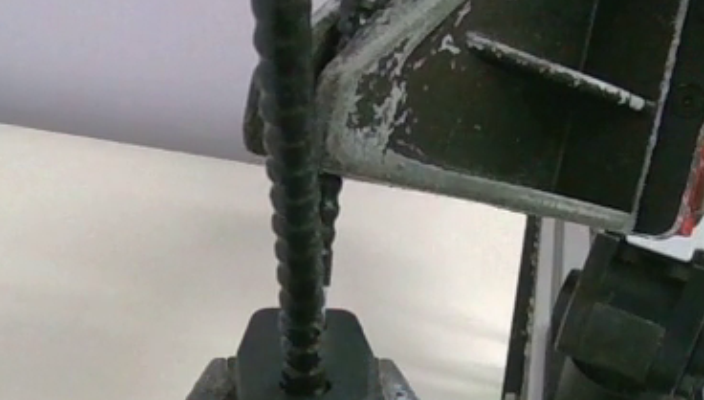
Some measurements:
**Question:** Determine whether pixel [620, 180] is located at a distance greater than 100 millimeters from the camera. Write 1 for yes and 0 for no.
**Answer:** 1

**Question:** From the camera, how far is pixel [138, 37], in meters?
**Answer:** 0.81 meters

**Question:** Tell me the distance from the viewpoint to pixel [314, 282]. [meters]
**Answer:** 0.10 meters

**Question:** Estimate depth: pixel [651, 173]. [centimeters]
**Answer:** 16 centimeters

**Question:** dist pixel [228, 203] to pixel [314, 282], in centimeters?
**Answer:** 66 centimeters

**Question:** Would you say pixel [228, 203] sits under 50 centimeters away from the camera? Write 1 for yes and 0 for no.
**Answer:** 0

